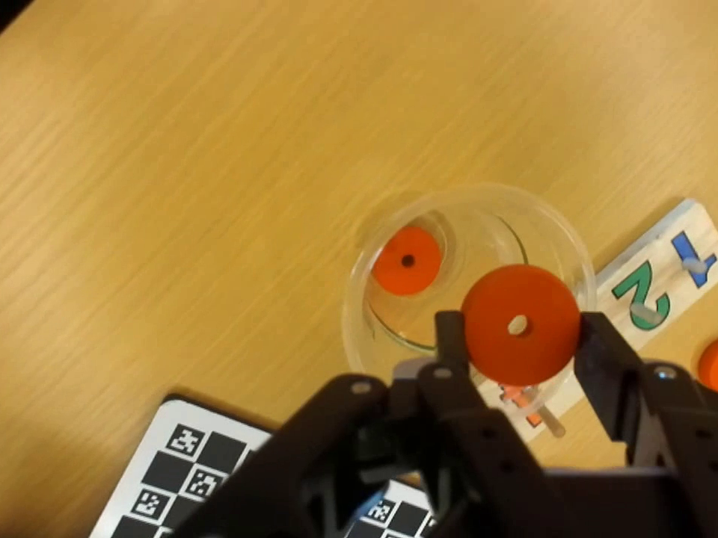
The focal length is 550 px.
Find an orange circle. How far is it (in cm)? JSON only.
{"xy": [521, 357], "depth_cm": 16.6}
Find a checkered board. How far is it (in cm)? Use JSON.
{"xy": [199, 443], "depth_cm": 29.2}
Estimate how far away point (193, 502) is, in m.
0.298
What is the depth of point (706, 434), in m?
0.097
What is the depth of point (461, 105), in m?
0.283
